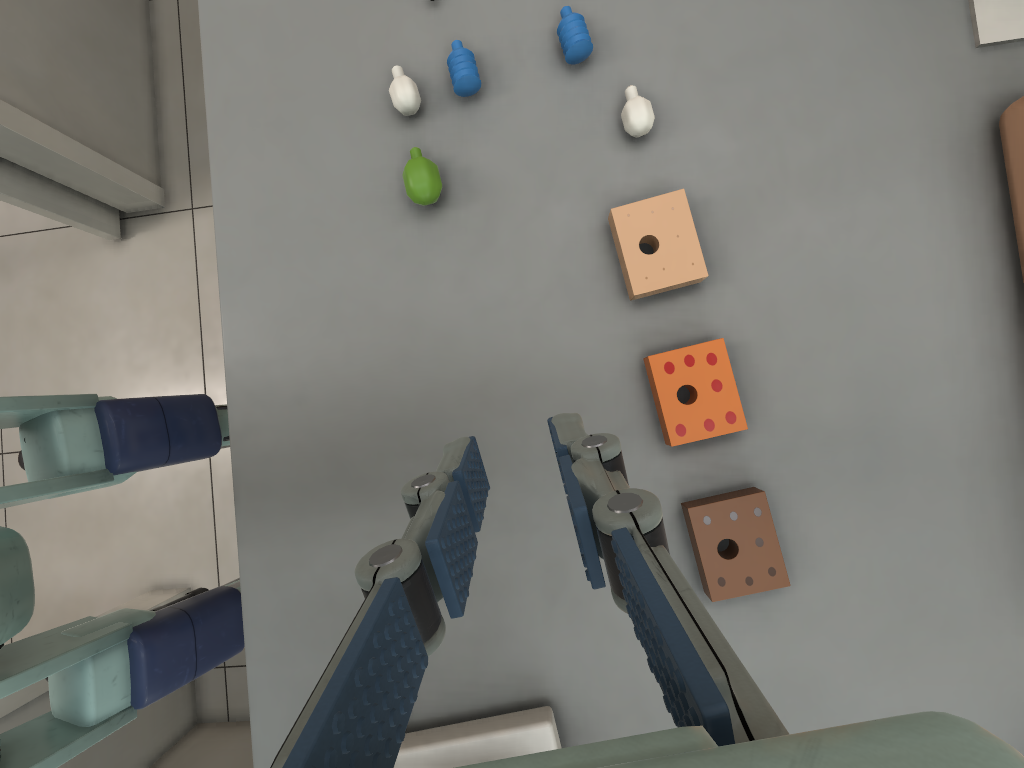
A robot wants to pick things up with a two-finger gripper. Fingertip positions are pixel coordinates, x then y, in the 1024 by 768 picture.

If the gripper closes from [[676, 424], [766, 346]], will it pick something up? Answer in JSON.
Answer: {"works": false, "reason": "finger_hits_object"}

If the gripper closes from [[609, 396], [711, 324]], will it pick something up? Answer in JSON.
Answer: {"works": false, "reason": "slips"}

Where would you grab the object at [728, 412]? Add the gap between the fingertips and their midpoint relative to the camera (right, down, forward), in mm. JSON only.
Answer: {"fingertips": [[635, 405], [747, 379]], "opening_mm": 67, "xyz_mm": [107, 5, 272]}

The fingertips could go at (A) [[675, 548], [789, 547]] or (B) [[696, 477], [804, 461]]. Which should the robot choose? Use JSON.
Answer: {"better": "A", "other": "misses"}

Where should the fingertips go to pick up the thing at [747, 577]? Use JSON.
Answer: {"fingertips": [[673, 552], [788, 527]]}

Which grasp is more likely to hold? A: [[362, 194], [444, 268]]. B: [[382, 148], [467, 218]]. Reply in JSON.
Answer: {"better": "B", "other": "misses"}

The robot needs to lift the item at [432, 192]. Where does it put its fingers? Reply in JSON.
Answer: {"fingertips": [[391, 188], [459, 176]]}

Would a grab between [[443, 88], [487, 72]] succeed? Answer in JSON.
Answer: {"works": true}

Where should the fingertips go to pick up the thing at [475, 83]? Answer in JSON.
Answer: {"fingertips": [[434, 83], [493, 63]]}

